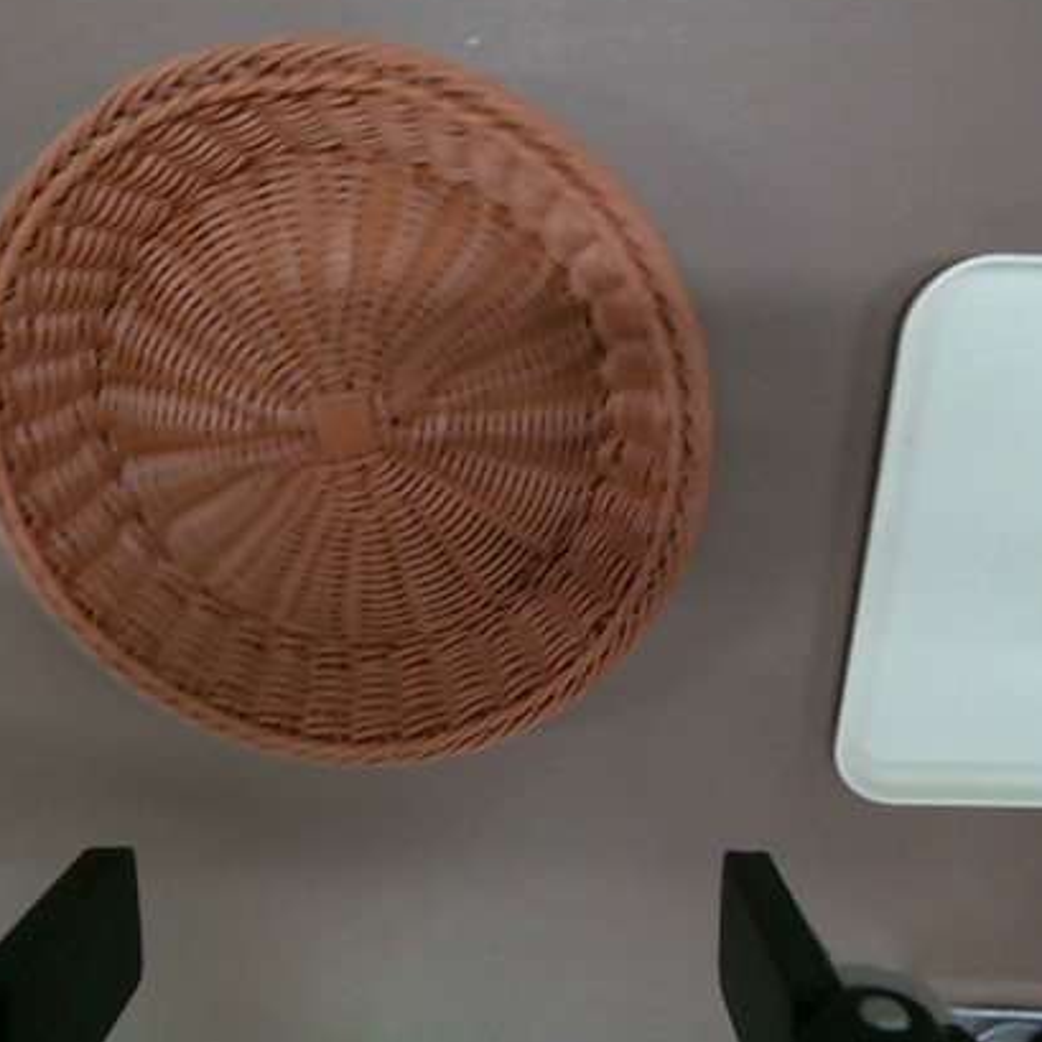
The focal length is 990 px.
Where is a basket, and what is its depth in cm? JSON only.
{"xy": [337, 373], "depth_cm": 41.4}
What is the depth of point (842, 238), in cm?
40.0
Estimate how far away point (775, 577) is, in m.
0.46
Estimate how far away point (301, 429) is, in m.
0.42
